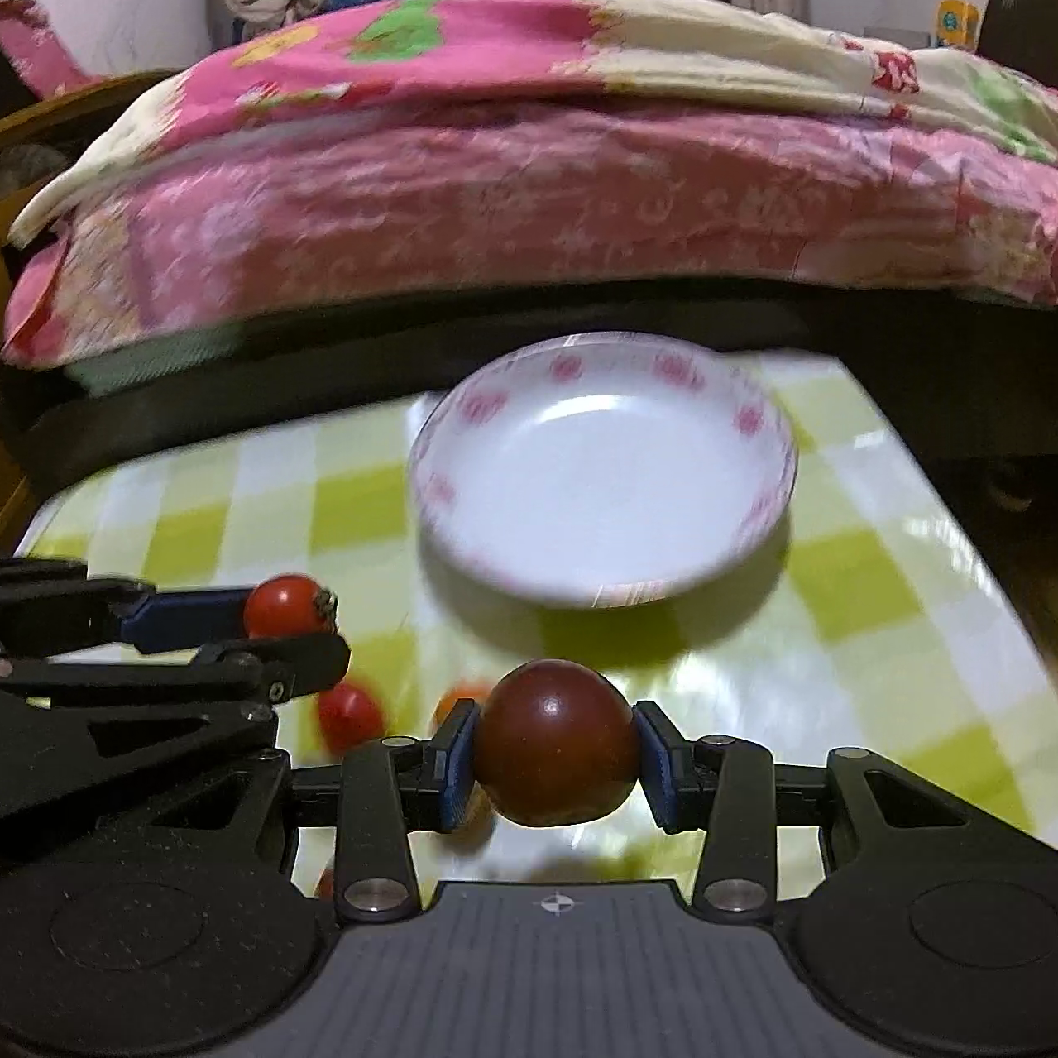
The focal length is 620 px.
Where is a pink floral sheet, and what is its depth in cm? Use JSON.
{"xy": [385, 201], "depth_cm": 29.1}
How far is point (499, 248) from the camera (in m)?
0.318
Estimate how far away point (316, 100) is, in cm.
26.4
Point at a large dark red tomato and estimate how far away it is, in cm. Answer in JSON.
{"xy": [555, 739], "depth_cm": 11.8}
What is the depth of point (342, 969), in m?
0.044
